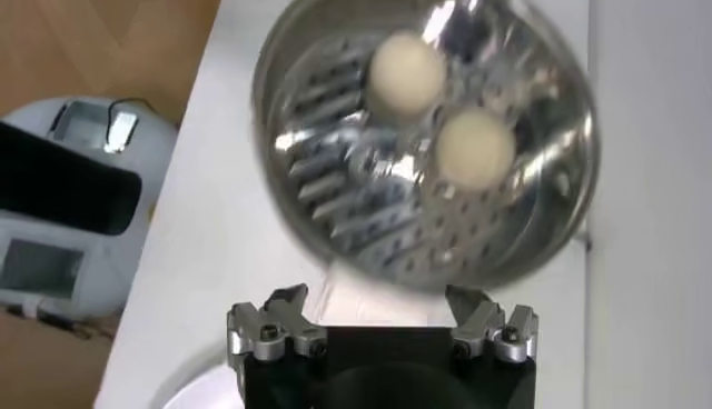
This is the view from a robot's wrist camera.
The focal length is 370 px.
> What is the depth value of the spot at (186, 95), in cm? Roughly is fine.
128 cm or so.
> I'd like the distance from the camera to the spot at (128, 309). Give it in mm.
About 431 mm from the camera.
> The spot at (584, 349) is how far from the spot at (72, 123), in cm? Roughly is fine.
roughly 129 cm
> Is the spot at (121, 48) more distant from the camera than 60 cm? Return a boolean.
true
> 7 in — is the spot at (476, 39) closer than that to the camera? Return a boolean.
false
